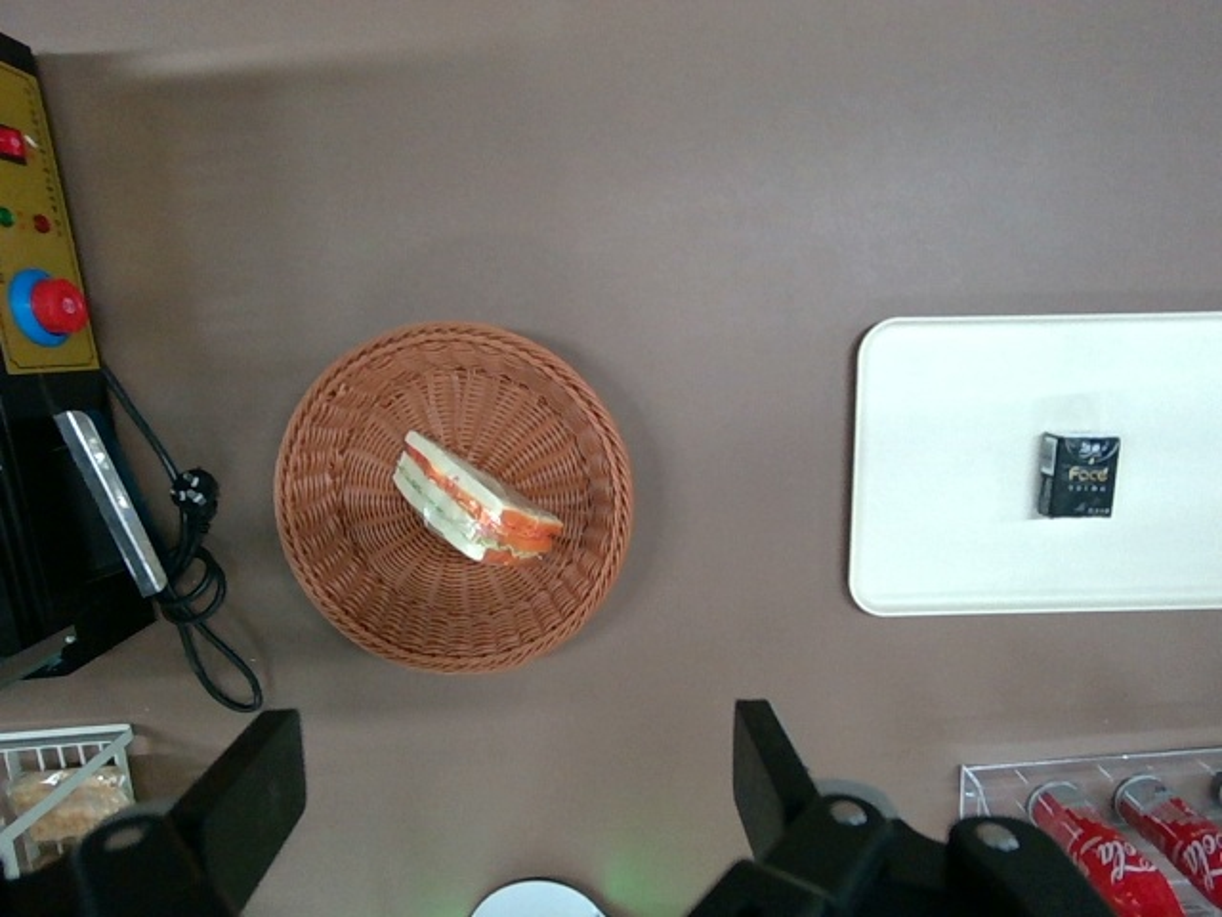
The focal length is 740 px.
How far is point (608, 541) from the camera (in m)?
0.617
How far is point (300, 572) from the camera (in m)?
0.607
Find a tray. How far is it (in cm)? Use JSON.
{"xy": [936, 554], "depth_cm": 66.8}
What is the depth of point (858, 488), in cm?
65.7
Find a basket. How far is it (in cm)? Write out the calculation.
Pixel: (346, 575)
Edges: (275, 497), (632, 497)
Size in pixels = 632 − 275 = 357 px
Real size ≈ 29.0 cm
Depth = focal length × real size ÷ size in pixels = 740 × 29.0 ÷ 357 = 60.1 cm
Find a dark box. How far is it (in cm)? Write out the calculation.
Pixel: (1079, 476)
Edges: (1075, 516), (1081, 436)
Size in pixels = √((1081 − 1075)² + (516 − 436)²) = 80 px
Real size ≈ 6.9 cm
Depth = focal length × real size ÷ size in pixels = 740 × 6.9 ÷ 80 = 63.8 cm
